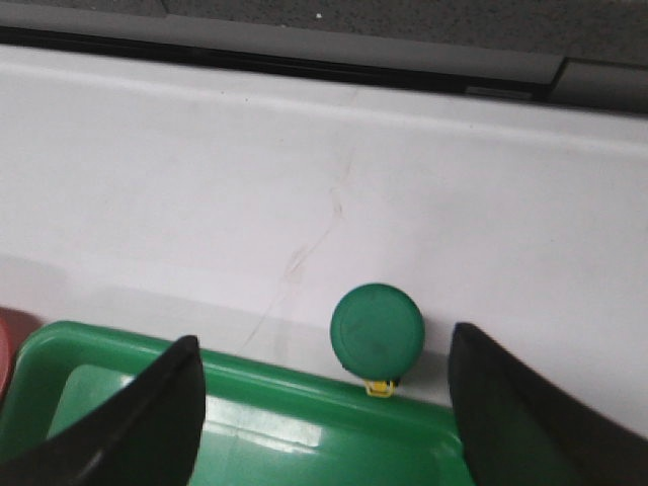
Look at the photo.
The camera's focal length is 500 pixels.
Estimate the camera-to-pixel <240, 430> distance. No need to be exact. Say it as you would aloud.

Two hundred sixty-five millimetres.

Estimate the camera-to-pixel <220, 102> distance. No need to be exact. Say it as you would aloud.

Three hundred thirty-four millimetres.

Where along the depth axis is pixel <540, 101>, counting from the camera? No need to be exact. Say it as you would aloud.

Three hundred twelve millimetres.

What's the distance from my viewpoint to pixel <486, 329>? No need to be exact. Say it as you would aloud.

Two hundred seventy millimetres.

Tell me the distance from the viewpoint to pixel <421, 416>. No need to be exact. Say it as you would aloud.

Two hundred thirty-three millimetres.

